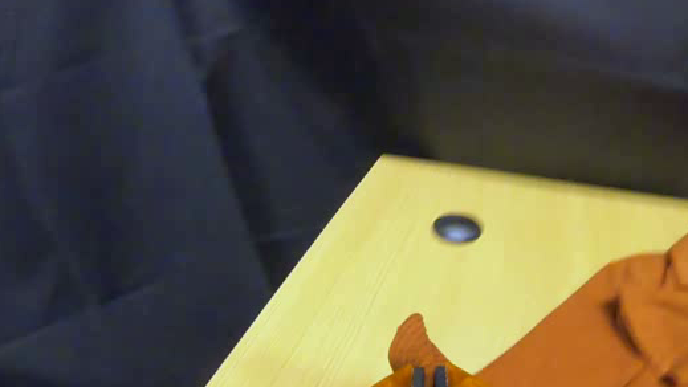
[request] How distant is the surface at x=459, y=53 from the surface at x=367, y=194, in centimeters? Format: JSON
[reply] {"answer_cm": 20.9}
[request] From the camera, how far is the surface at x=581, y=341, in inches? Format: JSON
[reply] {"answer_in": 10.5}
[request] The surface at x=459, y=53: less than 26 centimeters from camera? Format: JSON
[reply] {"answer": false}
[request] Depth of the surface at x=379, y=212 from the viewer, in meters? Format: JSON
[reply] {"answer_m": 0.460}
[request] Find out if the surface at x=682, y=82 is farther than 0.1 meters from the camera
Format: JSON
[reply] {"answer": true}
